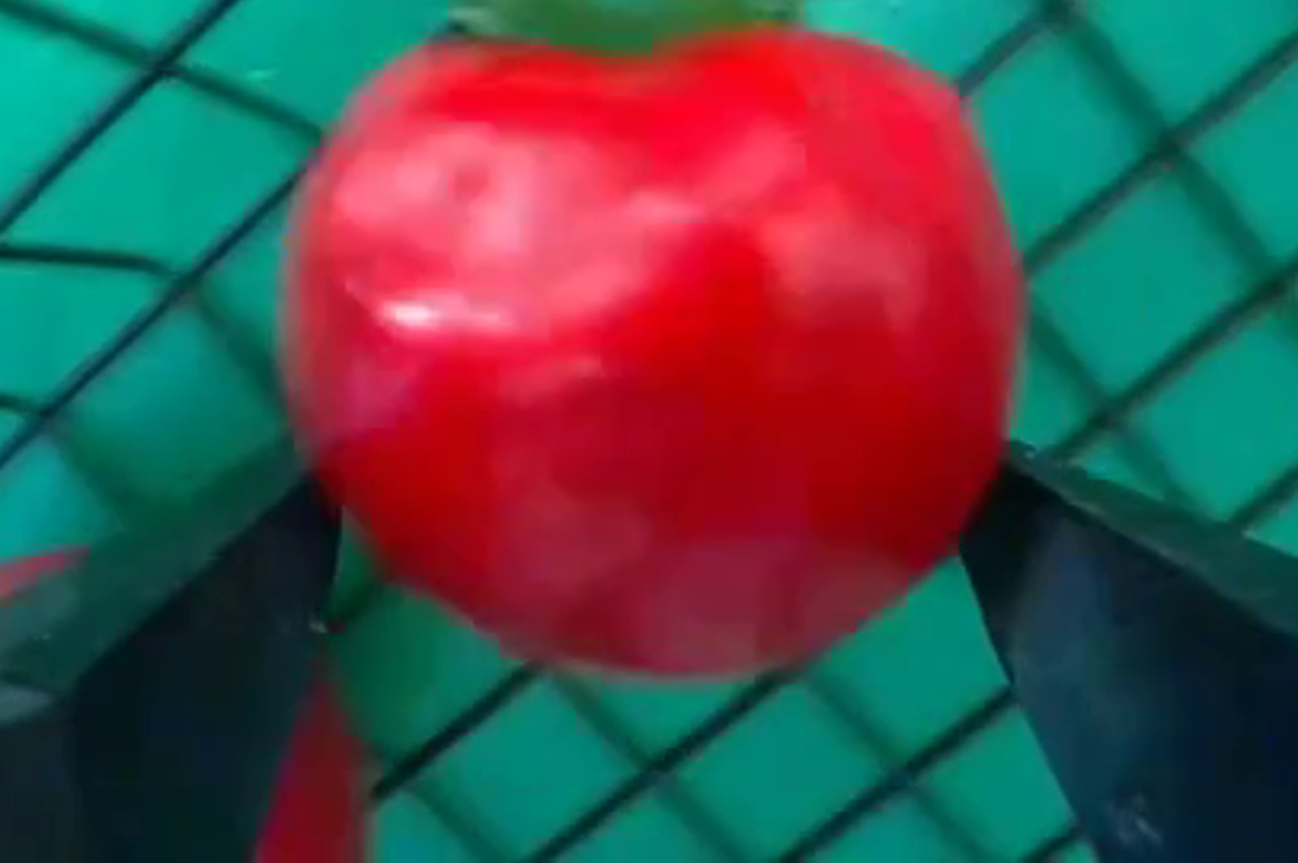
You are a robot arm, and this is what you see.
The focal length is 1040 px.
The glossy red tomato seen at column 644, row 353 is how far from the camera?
The camera is 75 mm from the glossy red tomato seen at column 644, row 353.
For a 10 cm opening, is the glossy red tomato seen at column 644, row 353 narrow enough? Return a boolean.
True
